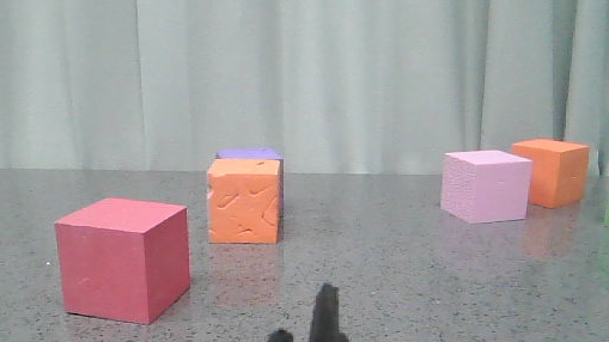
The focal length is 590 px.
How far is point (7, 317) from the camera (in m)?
0.374
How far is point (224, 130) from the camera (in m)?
0.773
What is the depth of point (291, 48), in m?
0.746
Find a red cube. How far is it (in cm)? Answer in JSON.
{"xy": [123, 248], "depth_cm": 35.2}
